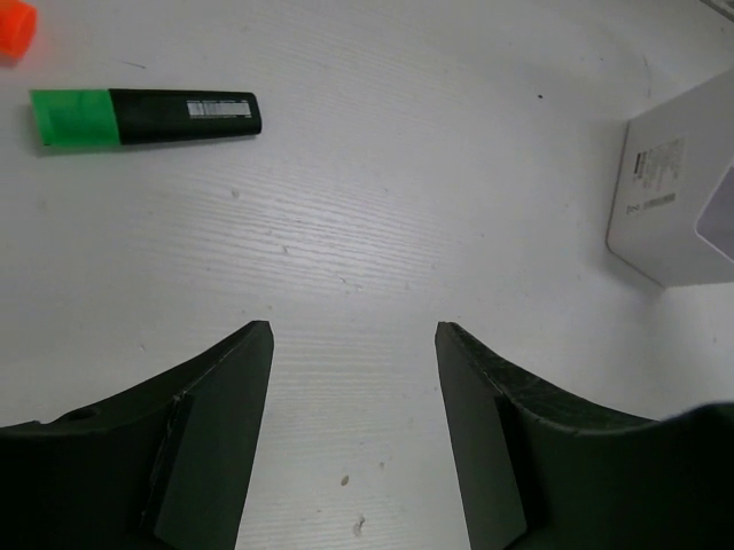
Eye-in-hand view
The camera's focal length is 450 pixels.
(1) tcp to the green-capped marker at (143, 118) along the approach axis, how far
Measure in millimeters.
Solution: 118
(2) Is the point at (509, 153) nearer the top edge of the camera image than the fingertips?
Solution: yes
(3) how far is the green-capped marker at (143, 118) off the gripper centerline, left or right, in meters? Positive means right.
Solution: -0.105
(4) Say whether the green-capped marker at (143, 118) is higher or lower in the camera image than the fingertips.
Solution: higher
